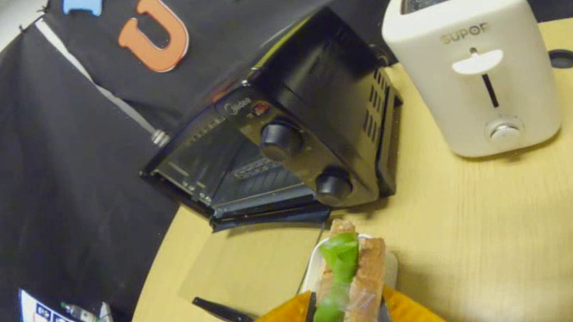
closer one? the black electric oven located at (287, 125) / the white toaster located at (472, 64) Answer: The white toaster
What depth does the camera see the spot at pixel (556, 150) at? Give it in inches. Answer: 5.9 inches
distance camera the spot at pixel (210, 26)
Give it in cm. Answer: 65.3 centimetres
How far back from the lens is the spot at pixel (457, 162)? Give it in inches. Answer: 9.0 inches
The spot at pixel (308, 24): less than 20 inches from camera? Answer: Yes
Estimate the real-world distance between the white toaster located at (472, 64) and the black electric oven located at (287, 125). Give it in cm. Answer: 13.9 centimetres
